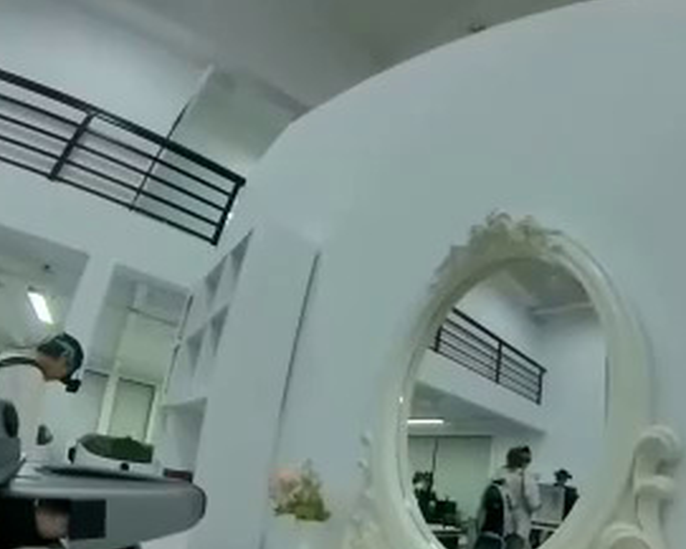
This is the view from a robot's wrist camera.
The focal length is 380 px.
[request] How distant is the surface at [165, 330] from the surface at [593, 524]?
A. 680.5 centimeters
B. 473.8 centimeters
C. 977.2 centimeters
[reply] B
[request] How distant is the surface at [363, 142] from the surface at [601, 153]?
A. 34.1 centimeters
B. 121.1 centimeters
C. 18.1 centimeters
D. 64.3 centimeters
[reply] B
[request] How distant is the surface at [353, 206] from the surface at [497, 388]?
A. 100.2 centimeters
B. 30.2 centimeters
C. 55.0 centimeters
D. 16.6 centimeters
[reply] A
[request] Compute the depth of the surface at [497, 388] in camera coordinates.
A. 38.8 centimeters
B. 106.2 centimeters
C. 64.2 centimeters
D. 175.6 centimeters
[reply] C
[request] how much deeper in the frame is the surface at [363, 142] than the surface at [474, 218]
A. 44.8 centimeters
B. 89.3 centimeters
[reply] B
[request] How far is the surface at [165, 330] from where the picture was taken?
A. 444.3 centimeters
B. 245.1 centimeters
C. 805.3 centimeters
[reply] A
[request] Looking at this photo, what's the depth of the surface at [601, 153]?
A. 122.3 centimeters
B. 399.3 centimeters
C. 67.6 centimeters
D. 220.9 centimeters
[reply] C
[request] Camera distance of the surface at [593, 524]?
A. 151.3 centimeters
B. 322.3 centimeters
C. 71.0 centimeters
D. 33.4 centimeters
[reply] D
